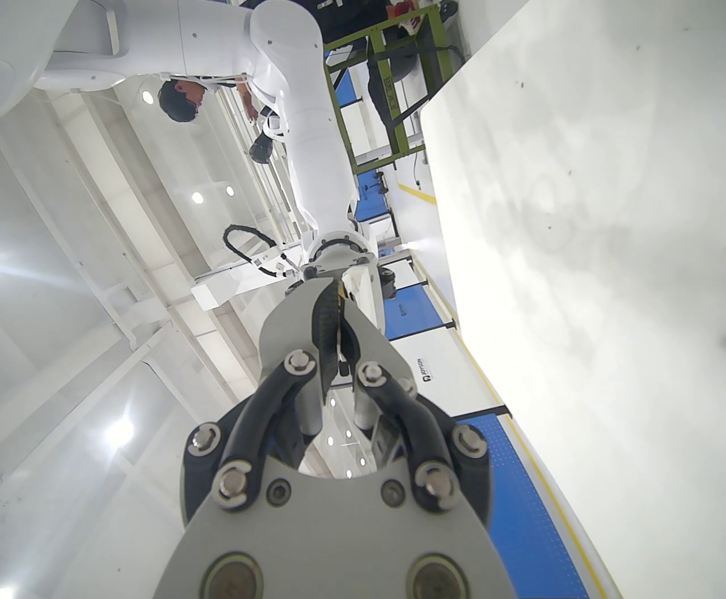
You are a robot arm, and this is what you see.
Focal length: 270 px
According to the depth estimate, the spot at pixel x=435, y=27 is 1.28 m from the camera.
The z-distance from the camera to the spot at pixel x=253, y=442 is 0.07 m.
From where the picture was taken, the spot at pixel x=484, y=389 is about 2.67 m away.
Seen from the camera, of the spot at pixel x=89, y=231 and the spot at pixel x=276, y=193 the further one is the spot at pixel x=276, y=193.
